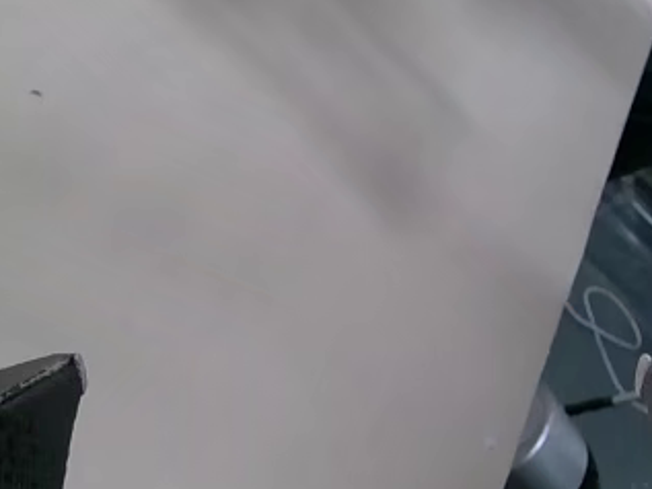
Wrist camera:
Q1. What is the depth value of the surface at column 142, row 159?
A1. around 18.5 centimeters

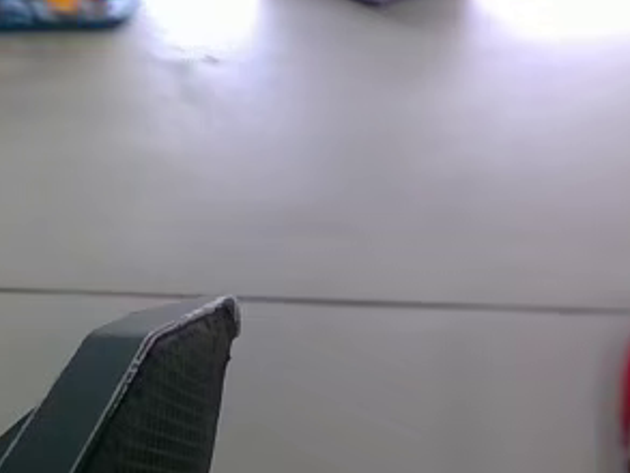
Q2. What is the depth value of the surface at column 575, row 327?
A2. around 30.8 centimeters

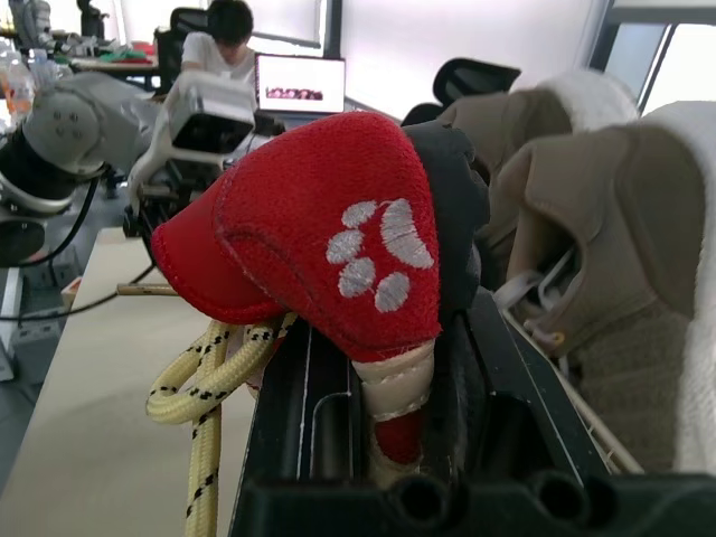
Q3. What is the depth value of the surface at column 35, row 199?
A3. around 33.3 centimeters

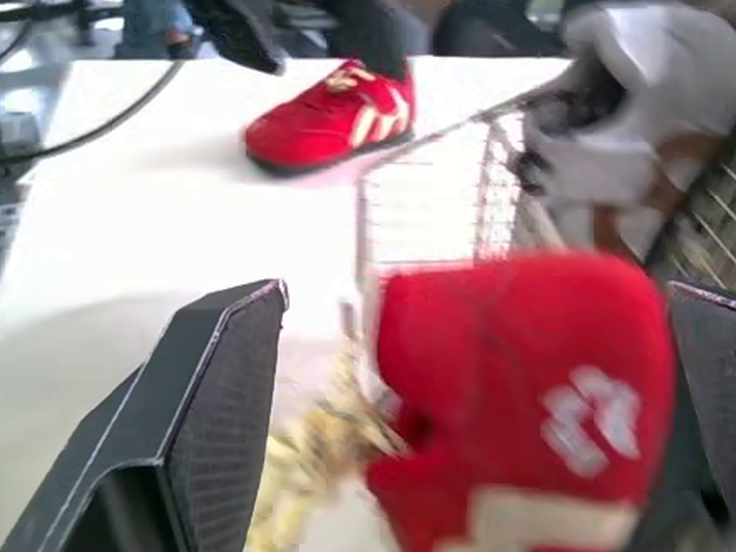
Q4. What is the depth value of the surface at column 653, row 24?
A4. around 21.2 centimeters

